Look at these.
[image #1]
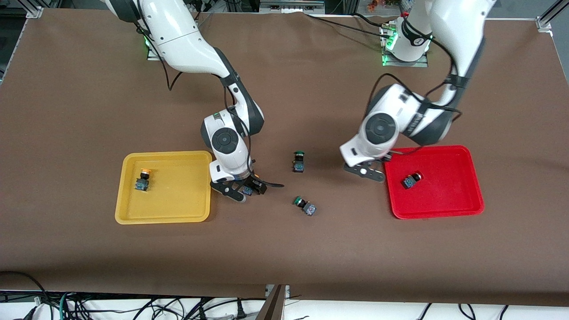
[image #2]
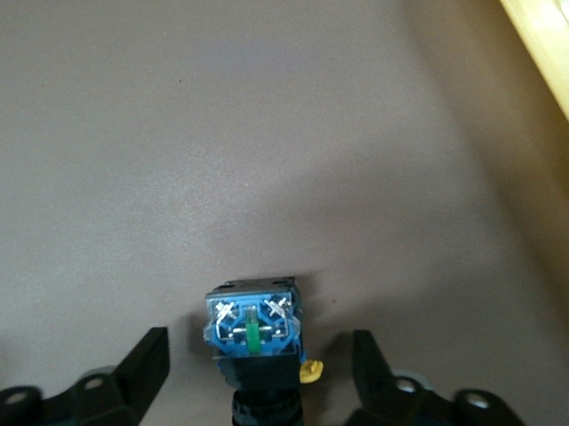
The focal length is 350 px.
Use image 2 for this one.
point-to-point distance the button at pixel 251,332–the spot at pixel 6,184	14.5 centimeters
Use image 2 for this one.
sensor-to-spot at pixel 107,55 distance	16.2 centimeters
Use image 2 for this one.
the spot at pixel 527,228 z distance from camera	14.3 centimeters
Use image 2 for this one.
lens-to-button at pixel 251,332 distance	13.0 centimeters
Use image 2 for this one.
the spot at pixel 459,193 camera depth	14.6 centimeters
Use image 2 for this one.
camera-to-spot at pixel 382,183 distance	15.1 centimeters
